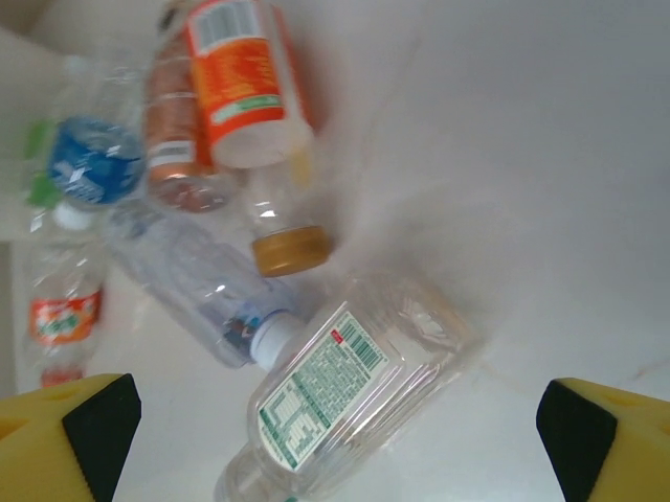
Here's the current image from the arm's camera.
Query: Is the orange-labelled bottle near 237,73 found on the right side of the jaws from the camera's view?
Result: No
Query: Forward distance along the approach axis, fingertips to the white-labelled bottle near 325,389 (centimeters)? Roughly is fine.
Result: 5
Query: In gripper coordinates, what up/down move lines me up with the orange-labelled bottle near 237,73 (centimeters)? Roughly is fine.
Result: 6 up
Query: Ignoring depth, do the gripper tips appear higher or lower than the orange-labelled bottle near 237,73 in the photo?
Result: Lower
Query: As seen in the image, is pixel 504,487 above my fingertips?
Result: No
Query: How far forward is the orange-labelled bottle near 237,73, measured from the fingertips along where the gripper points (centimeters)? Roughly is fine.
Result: 16
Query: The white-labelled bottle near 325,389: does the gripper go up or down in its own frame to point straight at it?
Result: down
